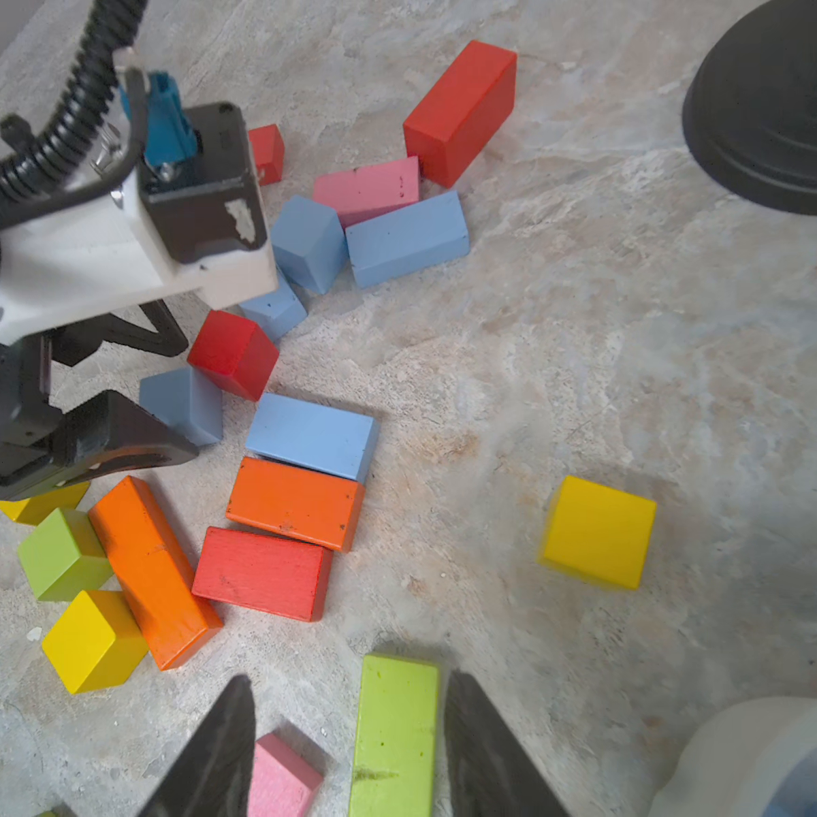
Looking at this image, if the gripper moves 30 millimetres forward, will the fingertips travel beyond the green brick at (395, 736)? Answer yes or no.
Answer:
no
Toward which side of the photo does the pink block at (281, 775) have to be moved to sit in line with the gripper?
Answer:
right
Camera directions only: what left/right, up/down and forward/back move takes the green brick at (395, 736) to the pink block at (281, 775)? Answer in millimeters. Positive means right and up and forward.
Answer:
(-44, -18, 7)
